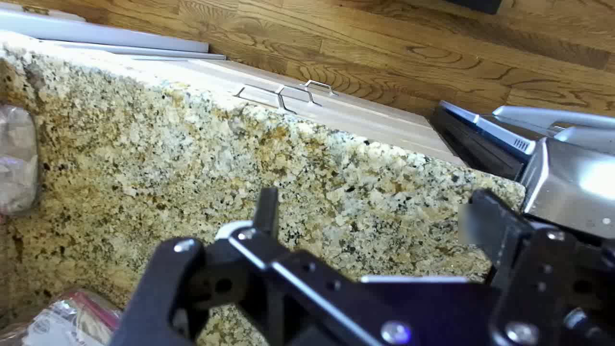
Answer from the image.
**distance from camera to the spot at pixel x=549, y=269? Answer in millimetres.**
~91 mm

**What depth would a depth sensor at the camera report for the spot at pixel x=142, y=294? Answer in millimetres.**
~88 mm

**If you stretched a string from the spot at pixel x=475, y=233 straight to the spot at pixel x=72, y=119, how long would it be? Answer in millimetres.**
~570 mm

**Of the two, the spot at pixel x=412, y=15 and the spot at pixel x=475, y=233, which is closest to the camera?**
The spot at pixel x=475, y=233

